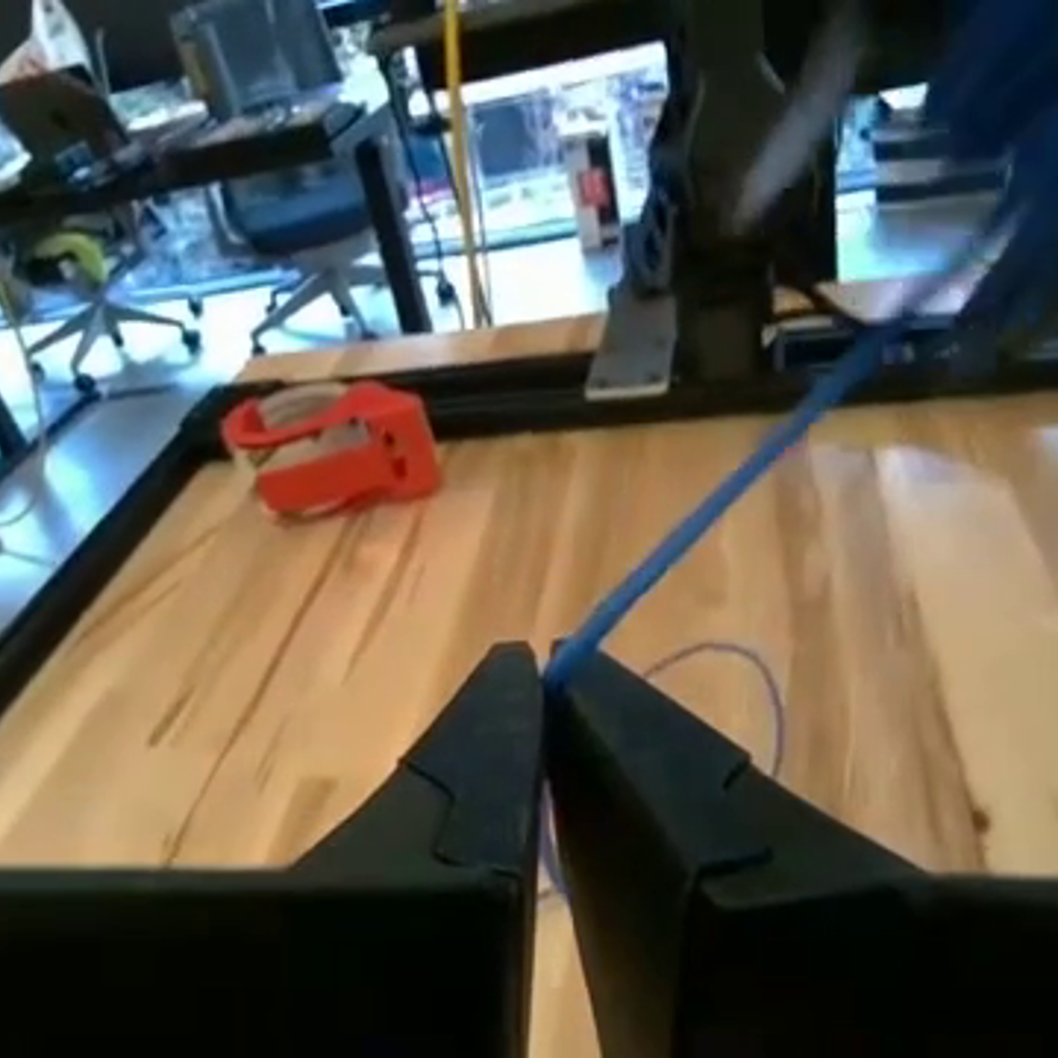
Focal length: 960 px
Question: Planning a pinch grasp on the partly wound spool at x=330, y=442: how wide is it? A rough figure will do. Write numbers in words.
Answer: Five inches

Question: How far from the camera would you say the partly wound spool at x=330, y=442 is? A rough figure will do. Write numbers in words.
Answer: Twenty-two inches

